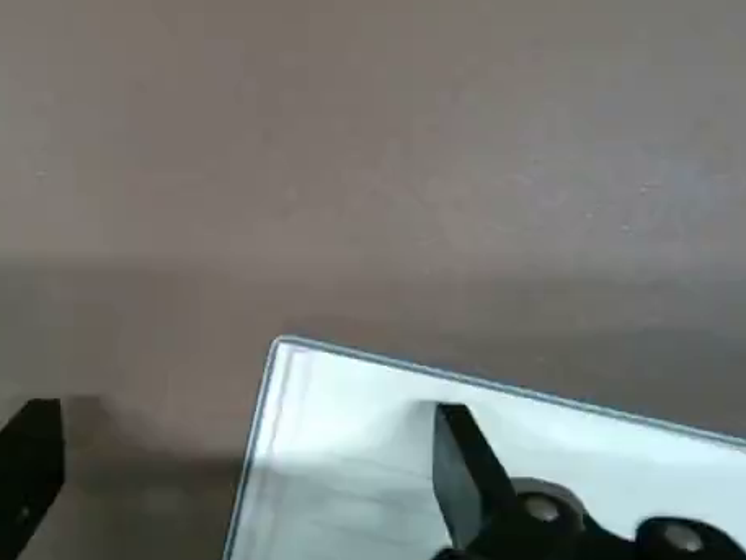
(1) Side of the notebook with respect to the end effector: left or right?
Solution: right
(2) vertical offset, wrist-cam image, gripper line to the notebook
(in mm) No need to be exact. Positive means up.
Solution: -16
